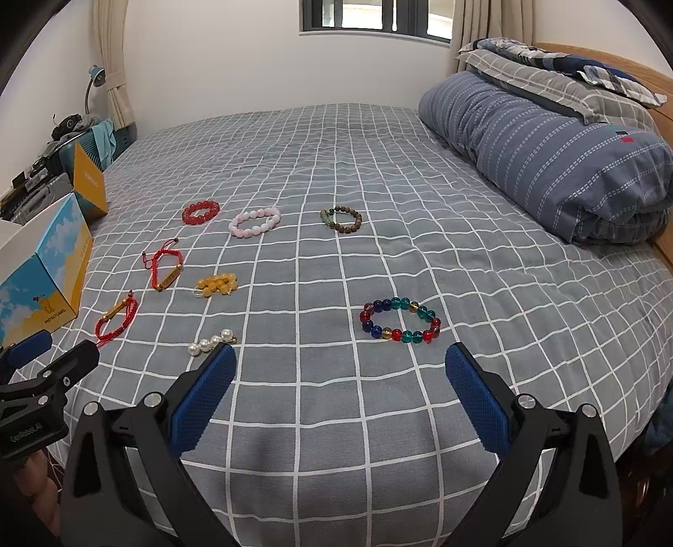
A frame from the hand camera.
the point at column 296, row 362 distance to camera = 203 mm.
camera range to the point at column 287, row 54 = 824 mm.
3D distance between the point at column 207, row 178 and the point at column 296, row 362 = 539 mm.
